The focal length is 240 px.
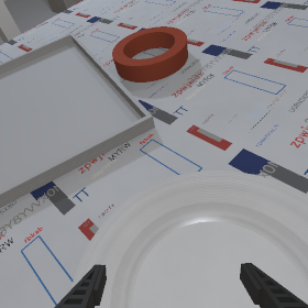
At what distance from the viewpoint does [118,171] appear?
25.3 cm

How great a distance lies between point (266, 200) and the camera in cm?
19.1

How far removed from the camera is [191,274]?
0.169 meters

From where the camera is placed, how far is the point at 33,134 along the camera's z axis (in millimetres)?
316

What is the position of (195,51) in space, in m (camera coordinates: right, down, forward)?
(0.058, -0.147, 0.391)

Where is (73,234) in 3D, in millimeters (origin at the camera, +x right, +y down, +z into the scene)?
(-75, 75, 211)

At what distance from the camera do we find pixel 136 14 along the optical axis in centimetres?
52.9

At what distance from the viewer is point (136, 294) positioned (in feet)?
0.540

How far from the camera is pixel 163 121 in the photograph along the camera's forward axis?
0.968 feet

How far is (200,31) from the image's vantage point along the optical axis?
0.430 metres
